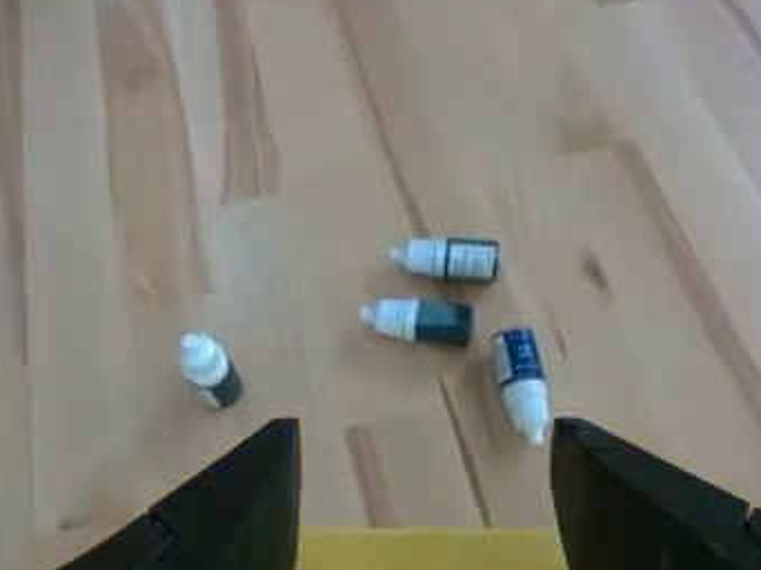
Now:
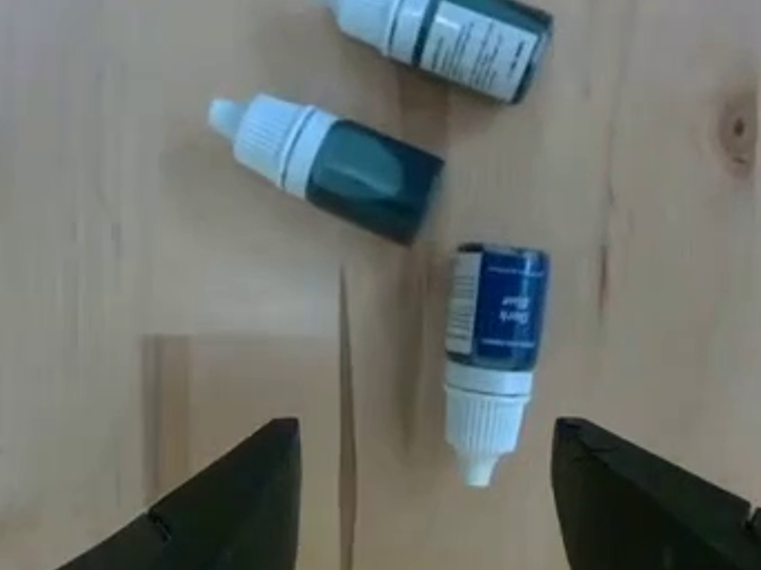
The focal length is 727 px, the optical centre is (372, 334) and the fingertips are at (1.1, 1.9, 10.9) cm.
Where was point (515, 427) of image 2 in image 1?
[545, 406]
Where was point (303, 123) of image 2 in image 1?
[406, 305]
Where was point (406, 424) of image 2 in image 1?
[493, 441]
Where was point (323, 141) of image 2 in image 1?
[417, 309]
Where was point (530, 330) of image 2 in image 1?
[535, 359]
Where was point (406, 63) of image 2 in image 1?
[440, 277]
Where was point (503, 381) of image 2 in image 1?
[531, 385]
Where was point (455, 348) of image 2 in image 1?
[503, 379]
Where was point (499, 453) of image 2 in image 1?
[542, 421]
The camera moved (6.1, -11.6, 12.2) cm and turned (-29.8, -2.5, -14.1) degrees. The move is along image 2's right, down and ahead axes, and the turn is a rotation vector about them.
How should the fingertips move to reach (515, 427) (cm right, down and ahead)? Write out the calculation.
Same point in image 1: (545, 406)
Lens distortion: small
Without the rotation = (545, 406) rotated by (29.8, 2.5, 14.1) degrees = (618, 62)
Shift in y = 62 - 427 = -365 px
Pixels from centre = 62 - 334 = -272 px
Depth = (focal length * move down - pixels from centre * move ahead) / shift = (727 * (-11.6) - (-272) * 12.2) / (-365) = (-8433.2 - (-3318.4)) / (-365) = -5114.8 / (-365) = 14.0 cm
Right of the camera = (x - centre x) * depth / focal length = (515 - 372) * 14.0 / 727 = 2.8 cm
Down from the camera = (y - centre y) * depth / focal length = (427 - 334) * 14.0 / 727 = 1.8 cm
From the fingertips = (right, down, depth) - fingertips = (2.8, 1.8, 14.0) - (1.1, 1.9, 10.9) = (1.7, -0.1, 3.1) cm
Between the fingers? no
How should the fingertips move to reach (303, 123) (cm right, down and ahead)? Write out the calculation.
Same point in image 1: (406, 305)
Lens distortion: small
Without the rotation = (406, 305) rotated by (29.8, 2.5, 14.1) degrees = (507, -102)
Shift in y = -102 - 123 = -225 px
Pixels from centre = -102 - 334 = -436 px
Depth = (focal length * move down - pixels from centre * move ahead) / shift = (727 * (-11.6) - (-436) * 12.2) / (-225) = (-8433.2 - (-5319.2)) / (-225) = -3114 / (-225) = 13.8 cm
Right of the camera = (x - centre x) * depth / focal length = (303 - 372) * 13.8 / 727 = -1.3 cm
Down from the camera = (y - centre y) * depth / focal length = (123 - 334) * 13.8 / 727 = -4.0 cm
From the fingertips = (right, down, depth) - fingertips = (-1.3, -4.0, 13.8) - (1.1, 1.9, 10.9) = (-2.4, -5.9, 2.9) cm
Between the fingers? no
